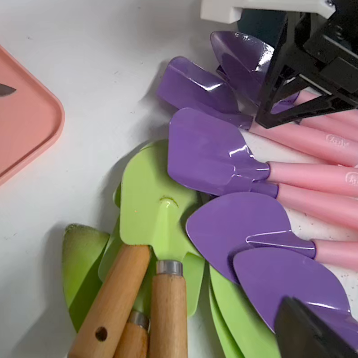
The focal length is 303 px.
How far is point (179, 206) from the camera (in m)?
0.237
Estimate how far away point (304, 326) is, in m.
0.081
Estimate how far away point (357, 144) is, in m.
0.283
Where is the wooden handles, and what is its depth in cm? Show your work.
Pixel: (169, 325)
Opposite edges: (149, 337), (188, 337)
Size in pixels = 188 - 149 = 39 px
Physical size ~ 2.3 cm
Distance = focal length * physical size / size in pixels = 303 * 2.3 / 39 = 17.9 cm
